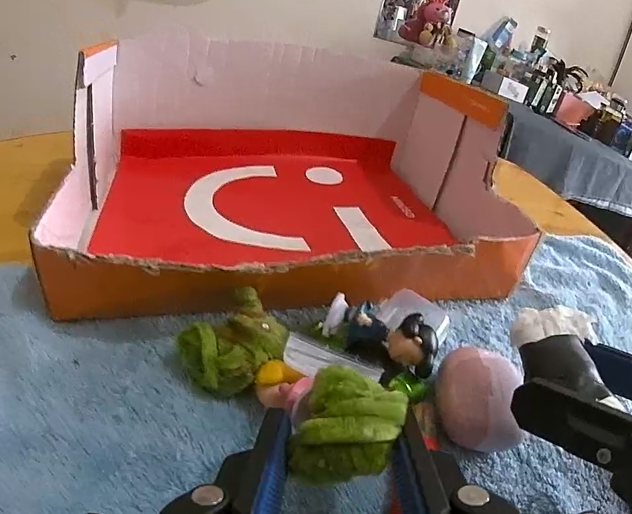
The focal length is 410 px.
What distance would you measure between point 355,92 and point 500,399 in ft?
0.971

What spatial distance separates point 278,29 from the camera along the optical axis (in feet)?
3.950

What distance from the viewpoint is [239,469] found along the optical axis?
0.281 feet

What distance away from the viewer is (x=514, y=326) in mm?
148

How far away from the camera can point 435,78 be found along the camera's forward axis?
33.2 centimetres

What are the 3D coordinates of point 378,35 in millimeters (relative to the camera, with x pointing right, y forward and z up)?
(208, 1305, 805)

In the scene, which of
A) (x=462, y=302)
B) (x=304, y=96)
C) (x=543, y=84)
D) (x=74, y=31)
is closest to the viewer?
(x=462, y=302)

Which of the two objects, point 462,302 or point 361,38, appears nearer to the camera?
point 462,302

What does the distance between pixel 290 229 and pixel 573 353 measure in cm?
19.0

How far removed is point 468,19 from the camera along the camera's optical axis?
1.285 metres

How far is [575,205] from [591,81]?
77.8 cm

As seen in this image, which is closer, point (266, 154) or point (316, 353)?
point (316, 353)

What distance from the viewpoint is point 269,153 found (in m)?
0.365

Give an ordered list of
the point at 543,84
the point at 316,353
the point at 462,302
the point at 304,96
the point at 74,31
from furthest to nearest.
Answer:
the point at 543,84 → the point at 74,31 → the point at 304,96 → the point at 462,302 → the point at 316,353

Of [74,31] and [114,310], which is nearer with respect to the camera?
[114,310]

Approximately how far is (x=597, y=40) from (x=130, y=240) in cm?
210.8

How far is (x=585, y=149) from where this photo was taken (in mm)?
946

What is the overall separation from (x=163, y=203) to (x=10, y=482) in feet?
0.682

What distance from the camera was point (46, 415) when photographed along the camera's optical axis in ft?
0.423

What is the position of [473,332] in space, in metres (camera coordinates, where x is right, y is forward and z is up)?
(0.090, 0.219, -0.042)

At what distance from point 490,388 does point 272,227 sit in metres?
0.169

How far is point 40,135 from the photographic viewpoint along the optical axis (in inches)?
15.12

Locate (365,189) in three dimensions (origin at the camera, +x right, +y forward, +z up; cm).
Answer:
(4.2, 34.7, 5.8)
